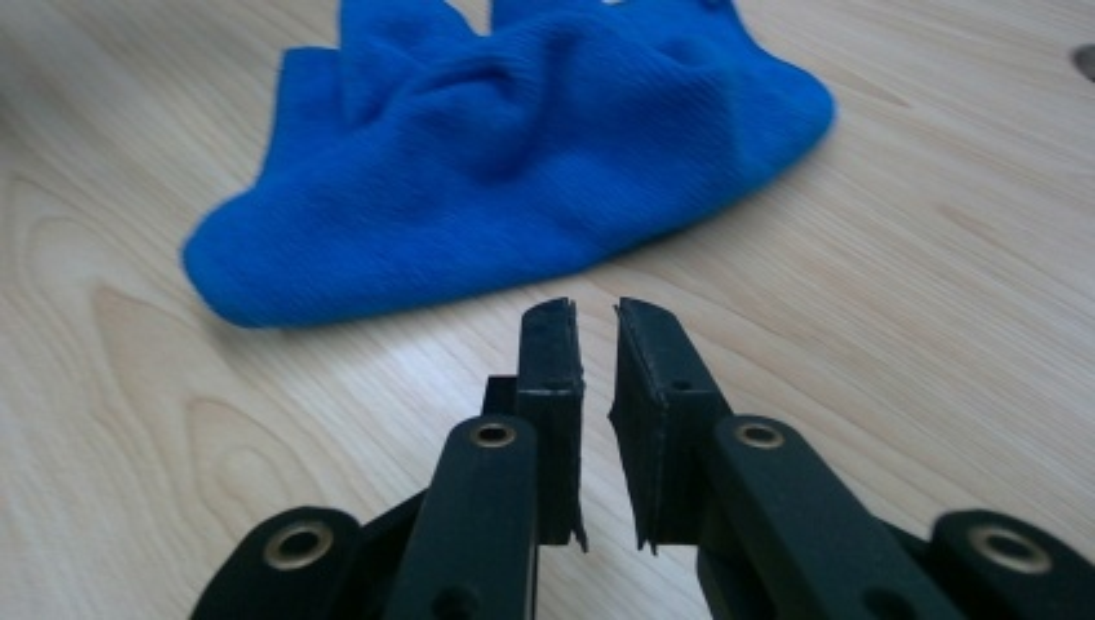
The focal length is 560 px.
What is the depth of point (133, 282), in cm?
17.5
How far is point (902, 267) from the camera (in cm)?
18.8
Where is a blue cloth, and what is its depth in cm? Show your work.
Pixel: (484, 161)
Endpoints: (480, 36), (527, 279)
Size in the image = sqrt((527 - 480)^2 + (279 - 36)^2) = 248 px
Real size: about 7.3 cm
Depth = focal length * real size / size in the image = 560 * 7.3 / 248 = 16.5 cm
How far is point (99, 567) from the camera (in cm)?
12.8
